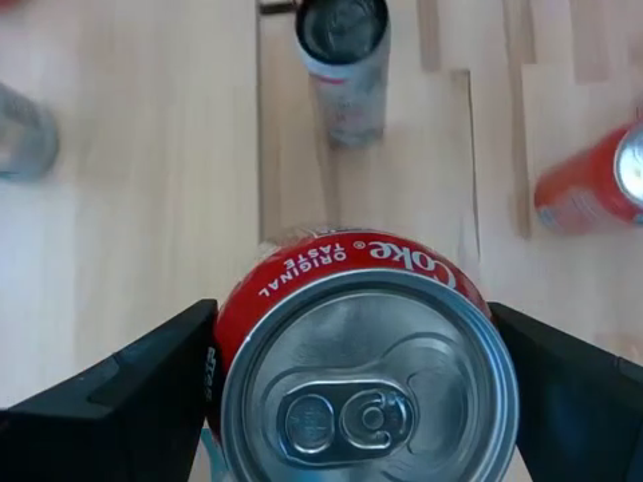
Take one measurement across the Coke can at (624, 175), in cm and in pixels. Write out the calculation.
Real size ≈ 5.8 cm
Opposite edges: (613, 131), (636, 223)
Apparent size = sqrt((636 - 613)^2 + (223 - 131)^2) = 95 px
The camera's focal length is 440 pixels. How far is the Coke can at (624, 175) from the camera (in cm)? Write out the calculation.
Depth = focal length * real size / apparent size = 440 * 5.8 / 95 = 26.9 cm
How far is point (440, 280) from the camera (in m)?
0.077
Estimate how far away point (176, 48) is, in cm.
27.1
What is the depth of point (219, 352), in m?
0.085
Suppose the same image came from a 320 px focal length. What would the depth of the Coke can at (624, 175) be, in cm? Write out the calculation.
Depth = focal length * real size / apparent size = 320 * 5.8 / 95 = 19.5 cm
